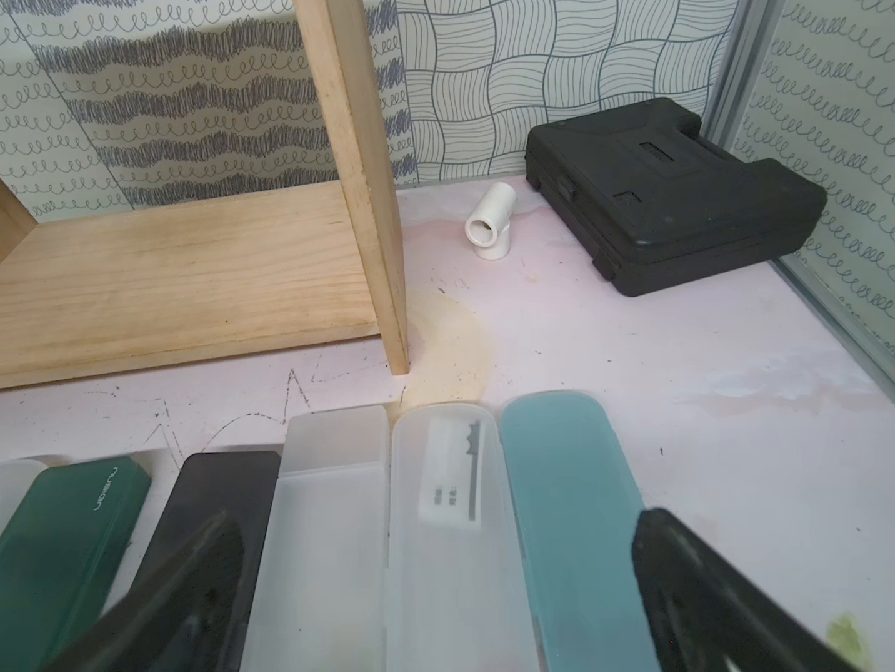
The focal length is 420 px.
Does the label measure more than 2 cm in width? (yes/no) Yes.
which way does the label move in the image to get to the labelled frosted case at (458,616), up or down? Down.
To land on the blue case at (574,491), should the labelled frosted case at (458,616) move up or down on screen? Up.
